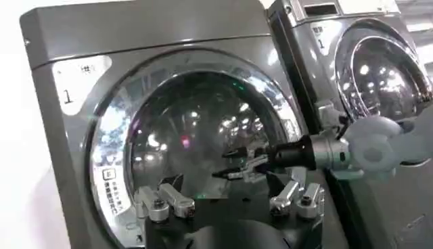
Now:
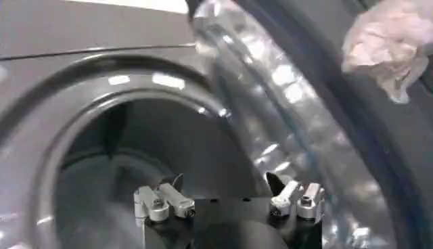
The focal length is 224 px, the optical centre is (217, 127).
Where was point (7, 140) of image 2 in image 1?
[104, 112]
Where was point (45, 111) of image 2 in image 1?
[126, 95]
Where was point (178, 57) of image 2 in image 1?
[233, 49]
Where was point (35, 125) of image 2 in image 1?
[119, 104]
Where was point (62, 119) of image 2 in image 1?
[135, 101]
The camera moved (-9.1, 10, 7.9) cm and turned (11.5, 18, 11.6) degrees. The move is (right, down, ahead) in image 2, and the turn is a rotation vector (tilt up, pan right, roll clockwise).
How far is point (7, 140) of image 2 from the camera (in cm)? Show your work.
In image 1: (104, 112)
Lens distortion: small
With the camera's turn undone = (104, 112) rotated by (-11.5, -18, -11.6) degrees = (-4, 198)
Disparity in y = 198 - 140 = 58 px
Pixels from centre = 198 - 127 = 71 px
Depth = (focal length * move down - pixels from centre * move ahead) / disparity = (224 * 10 - 71 * 7.9) / 58 = (2240 - 560.9) / 58 = 1679.1 / 58 = 28.9 cm
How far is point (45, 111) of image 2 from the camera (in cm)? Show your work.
In image 1: (126, 95)
Lens distortion: small
With the camera's turn undone = (126, 95) rotated by (-11.5, -18, -11.6) degrees = (28, 169)
Disparity in y = 169 - 111 = 58 px
Pixels from centre = 169 - 127 = 42 px
Depth = (focal length * move down - pixels from centre * move ahead) / disparity = (224 * 10 - 42 * 7.9) / 58 = (2240 - 331.8) / 58 = 1908.2 / 58 = 32.9 cm
